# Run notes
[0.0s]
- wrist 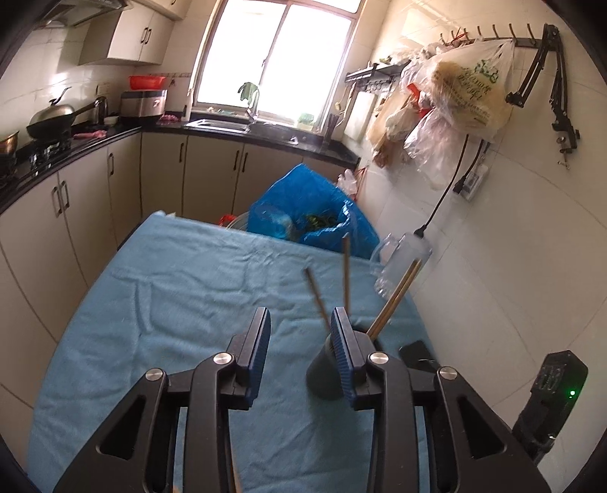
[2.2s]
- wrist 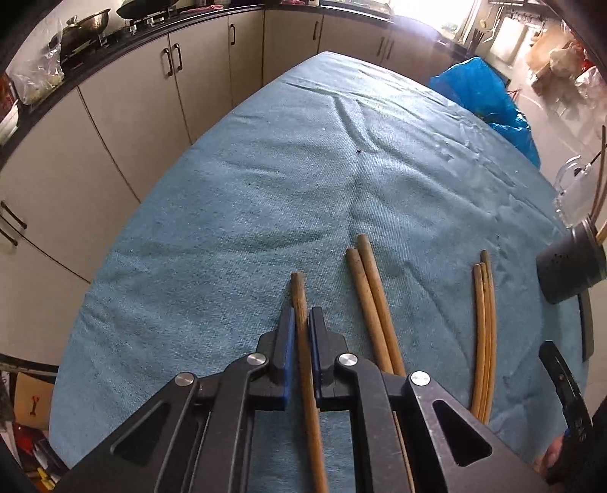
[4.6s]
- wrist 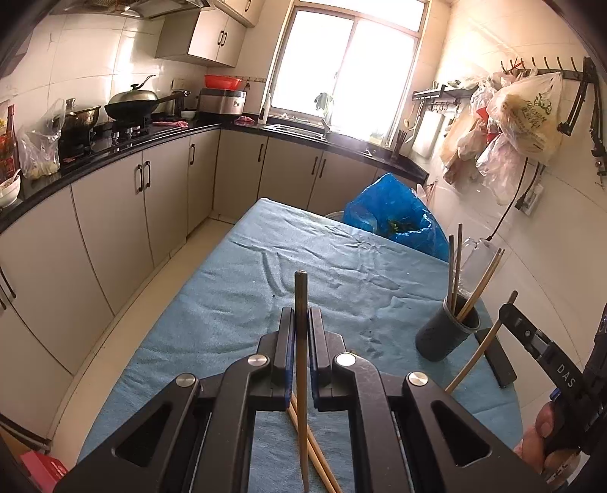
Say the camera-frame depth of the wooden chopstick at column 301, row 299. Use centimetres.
11.9 cm

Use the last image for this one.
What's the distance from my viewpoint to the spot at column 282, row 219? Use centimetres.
57.4 cm

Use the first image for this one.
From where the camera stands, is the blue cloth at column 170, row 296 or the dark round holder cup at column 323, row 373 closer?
The dark round holder cup

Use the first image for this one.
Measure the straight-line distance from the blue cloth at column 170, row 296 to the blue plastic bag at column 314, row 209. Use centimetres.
60.9 cm

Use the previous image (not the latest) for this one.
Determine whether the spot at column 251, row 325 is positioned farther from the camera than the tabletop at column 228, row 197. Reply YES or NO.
NO

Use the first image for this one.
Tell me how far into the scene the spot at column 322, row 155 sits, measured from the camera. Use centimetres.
134.0 cm

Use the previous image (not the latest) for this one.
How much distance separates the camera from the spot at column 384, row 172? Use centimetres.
18.7 cm

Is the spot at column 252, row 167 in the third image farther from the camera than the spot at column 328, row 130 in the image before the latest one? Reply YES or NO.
YES

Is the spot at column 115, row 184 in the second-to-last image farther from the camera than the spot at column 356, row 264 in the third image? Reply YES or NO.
YES

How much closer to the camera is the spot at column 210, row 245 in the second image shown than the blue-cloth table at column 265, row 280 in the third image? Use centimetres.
25.7 cm

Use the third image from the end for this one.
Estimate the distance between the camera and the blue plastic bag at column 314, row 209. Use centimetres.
84.3 cm

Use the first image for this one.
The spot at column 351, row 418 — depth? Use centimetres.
27.7 cm

